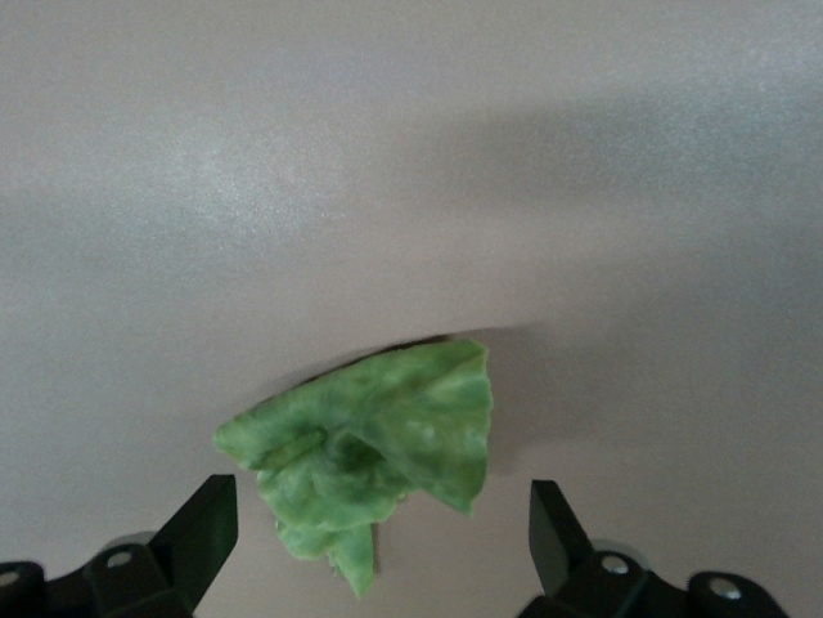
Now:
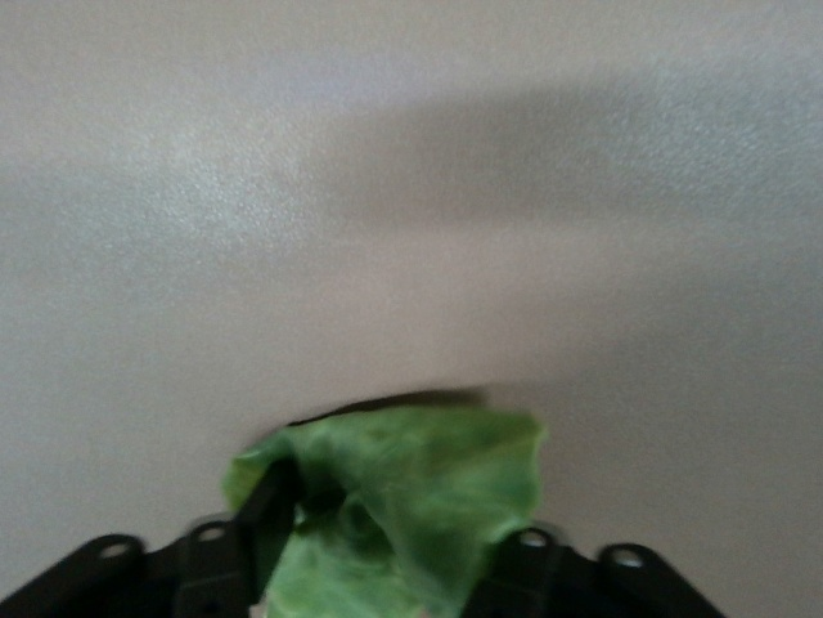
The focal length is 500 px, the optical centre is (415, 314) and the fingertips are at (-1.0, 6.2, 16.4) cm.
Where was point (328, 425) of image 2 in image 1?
[320, 380]
